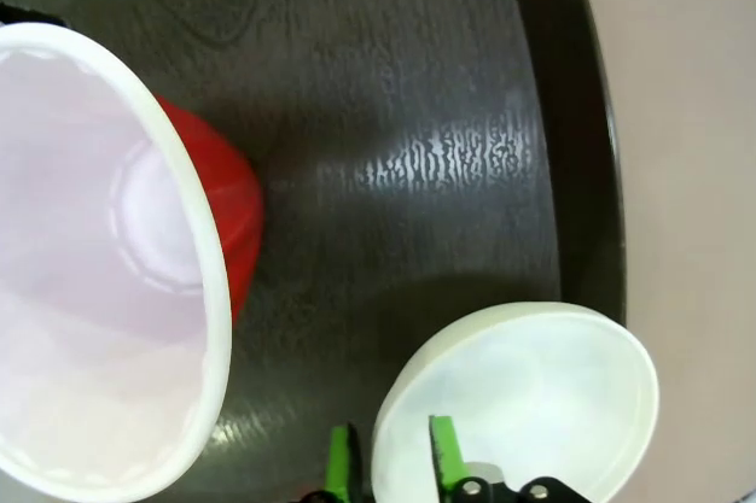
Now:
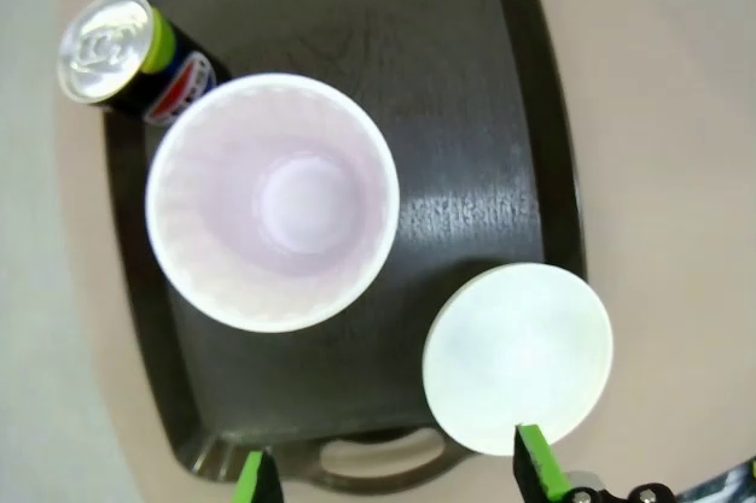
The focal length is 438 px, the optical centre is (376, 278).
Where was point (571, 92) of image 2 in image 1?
[596, 11]
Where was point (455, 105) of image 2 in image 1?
[413, 30]
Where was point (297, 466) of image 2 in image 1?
out of view
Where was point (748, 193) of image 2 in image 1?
out of view
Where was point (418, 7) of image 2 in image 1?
out of view
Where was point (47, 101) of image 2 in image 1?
out of view
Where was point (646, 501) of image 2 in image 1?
on the gripper
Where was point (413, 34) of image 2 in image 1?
out of view
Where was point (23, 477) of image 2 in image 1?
out of view
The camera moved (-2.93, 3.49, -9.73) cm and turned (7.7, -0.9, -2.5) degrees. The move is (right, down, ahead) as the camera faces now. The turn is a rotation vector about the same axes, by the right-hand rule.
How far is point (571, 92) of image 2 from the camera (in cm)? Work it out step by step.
In image 1: (596, 11)
Lens distortion: too large to triangulate
Depth ≈ 25.7 cm
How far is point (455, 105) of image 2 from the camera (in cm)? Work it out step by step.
In image 1: (413, 30)
Lens distortion: too large to triangulate
Depth ≈ 25.5 cm
